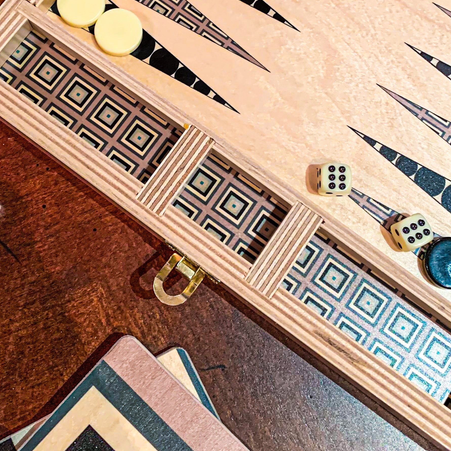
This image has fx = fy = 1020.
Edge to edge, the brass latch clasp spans 1.5 centimeters.
